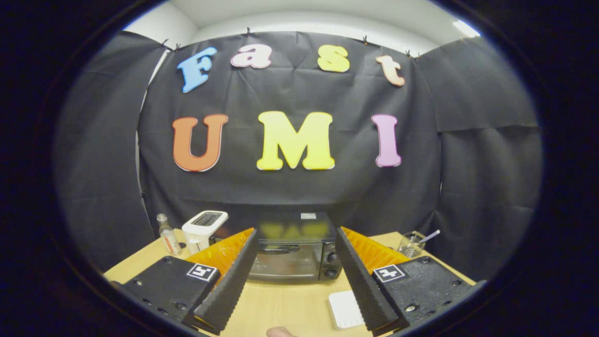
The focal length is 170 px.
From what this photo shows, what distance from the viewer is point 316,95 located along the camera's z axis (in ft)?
2.422

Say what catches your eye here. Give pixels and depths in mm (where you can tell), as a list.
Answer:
- small clear bottle (168, 233)
- black toaster oven (290, 250): 325 mm
- white pop-up toaster (204, 228): 429 mm
- wooden table (280, 304)

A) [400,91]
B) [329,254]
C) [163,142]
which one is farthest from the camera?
[400,91]

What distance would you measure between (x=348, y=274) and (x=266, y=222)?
16.17 inches

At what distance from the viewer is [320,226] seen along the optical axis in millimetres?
436

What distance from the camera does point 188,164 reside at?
0.655 meters

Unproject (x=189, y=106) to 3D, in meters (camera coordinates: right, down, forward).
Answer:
(-0.572, -0.368, 0.654)

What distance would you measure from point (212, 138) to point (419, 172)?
109.8 cm

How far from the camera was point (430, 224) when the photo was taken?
2.467 feet

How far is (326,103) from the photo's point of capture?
743mm

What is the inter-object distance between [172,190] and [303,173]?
2.209 feet

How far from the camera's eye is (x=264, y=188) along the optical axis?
702 mm

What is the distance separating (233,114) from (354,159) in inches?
24.20

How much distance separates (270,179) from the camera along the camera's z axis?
2.321 ft

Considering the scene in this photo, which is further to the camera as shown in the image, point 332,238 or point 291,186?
point 291,186

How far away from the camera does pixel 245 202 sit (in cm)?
68.8

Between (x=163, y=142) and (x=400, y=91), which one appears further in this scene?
(x=400, y=91)

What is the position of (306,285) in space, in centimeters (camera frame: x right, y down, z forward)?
(2.1, 39.4, 36.4)
